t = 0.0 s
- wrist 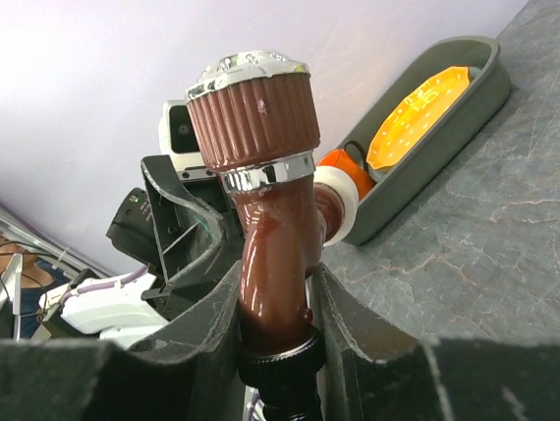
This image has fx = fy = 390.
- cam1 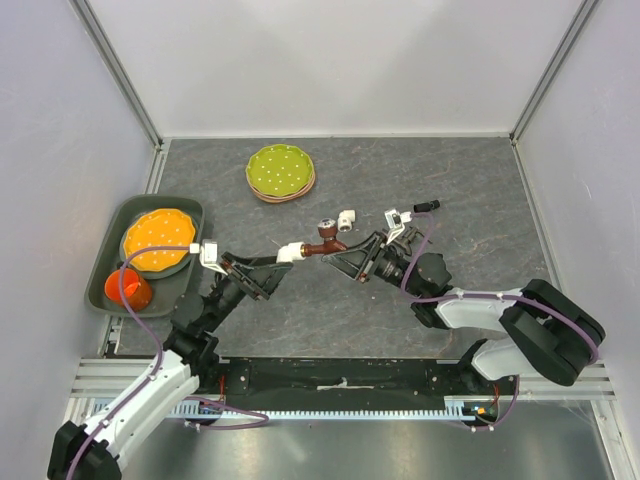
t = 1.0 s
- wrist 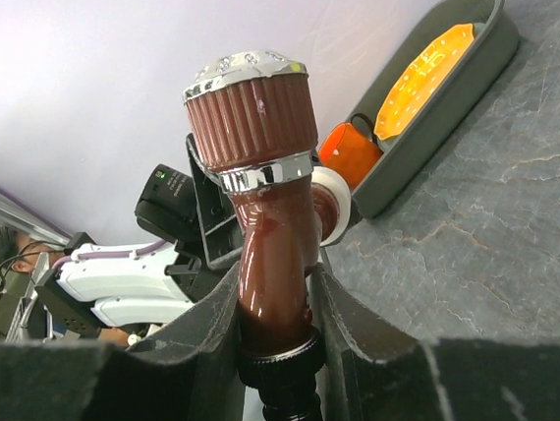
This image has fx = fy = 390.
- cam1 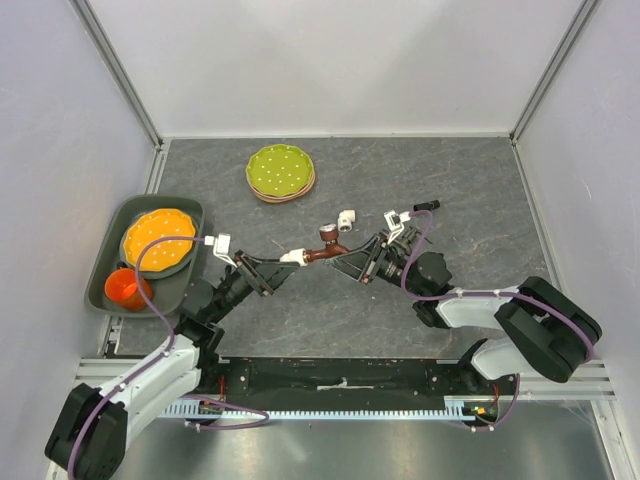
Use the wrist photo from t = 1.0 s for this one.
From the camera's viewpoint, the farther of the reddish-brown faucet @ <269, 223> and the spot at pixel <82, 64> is the spot at pixel <82, 64>.
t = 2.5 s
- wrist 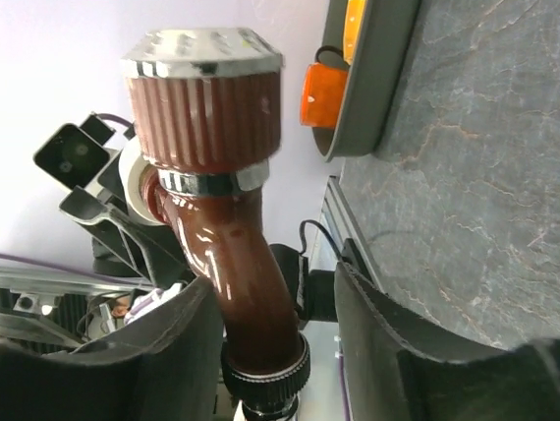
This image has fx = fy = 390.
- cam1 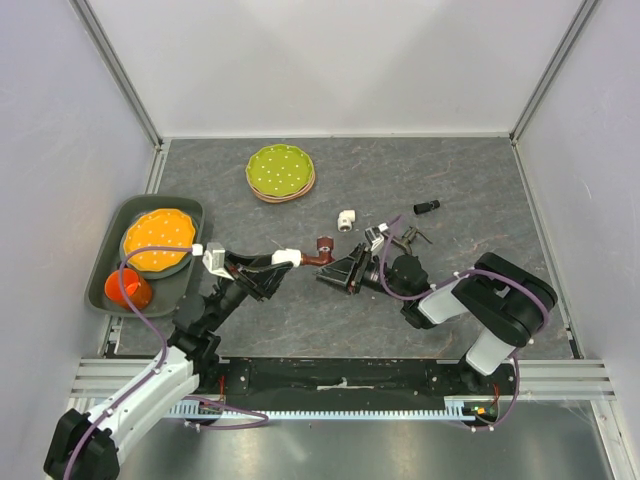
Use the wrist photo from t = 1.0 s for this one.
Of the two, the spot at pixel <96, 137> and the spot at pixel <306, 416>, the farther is the spot at pixel <96, 137>.
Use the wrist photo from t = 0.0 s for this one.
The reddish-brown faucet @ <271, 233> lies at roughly 111 mm from the camera.
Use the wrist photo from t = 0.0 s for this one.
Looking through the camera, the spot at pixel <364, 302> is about 480 mm away.
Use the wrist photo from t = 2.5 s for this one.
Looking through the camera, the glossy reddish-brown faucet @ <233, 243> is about 113 mm away.
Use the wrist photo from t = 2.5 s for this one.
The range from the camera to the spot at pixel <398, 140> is 428 mm.
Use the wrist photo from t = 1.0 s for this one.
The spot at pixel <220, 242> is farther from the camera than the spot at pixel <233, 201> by 148 mm.
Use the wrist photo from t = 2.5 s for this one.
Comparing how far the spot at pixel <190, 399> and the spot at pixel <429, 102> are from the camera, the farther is the spot at pixel <429, 102>.
